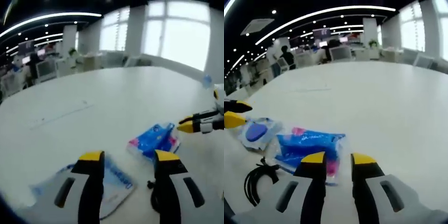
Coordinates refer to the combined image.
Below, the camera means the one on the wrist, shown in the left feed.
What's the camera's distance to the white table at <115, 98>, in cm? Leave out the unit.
45
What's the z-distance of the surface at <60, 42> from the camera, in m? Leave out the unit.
3.82
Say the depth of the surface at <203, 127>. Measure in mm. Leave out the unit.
150
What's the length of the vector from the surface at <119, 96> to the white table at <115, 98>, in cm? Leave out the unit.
3
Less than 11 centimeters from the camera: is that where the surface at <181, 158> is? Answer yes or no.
No.
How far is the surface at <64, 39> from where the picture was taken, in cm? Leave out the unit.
374
